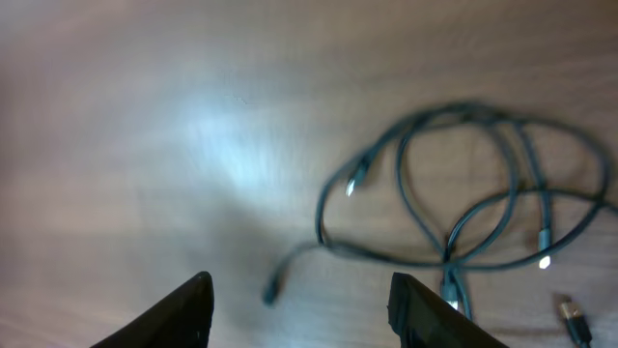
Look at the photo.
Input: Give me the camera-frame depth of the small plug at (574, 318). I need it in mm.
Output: 260
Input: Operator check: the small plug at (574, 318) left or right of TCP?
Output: right
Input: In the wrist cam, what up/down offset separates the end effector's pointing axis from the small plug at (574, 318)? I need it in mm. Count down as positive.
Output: 147
